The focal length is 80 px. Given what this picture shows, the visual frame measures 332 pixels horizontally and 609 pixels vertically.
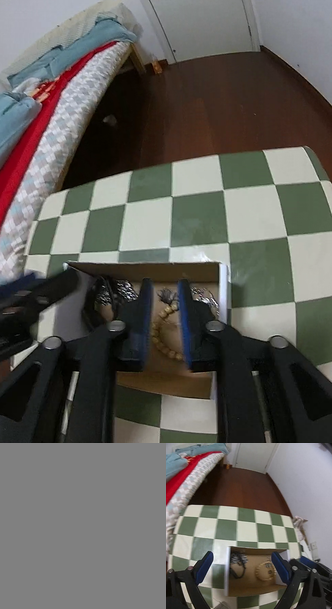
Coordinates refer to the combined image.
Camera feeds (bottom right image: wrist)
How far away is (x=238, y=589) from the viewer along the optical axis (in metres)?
0.158

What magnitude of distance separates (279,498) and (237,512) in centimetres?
127.8

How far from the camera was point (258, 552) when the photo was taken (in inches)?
8.44

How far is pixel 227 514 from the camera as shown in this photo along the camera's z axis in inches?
11.36

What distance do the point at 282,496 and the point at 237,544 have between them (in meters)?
1.327

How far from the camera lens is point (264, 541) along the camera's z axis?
0.915ft

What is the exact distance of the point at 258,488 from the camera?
1256 mm

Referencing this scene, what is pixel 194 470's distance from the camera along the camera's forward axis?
1.234 ft

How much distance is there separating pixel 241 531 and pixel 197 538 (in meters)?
0.152

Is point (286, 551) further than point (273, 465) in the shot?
No

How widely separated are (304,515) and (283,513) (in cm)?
36.6

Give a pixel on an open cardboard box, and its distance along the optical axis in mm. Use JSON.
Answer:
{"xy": [254, 587], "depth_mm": 185}

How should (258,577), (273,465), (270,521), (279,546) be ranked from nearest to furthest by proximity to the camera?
(258,577) < (279,546) < (270,521) < (273,465)

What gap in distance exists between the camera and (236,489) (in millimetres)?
1064

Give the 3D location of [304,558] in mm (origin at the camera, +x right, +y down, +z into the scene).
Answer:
(115, 64, 119)

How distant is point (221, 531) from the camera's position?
0.816ft

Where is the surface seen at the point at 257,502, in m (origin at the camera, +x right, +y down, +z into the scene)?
(0.123, -0.326, 1.051)

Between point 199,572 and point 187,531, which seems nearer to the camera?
point 199,572
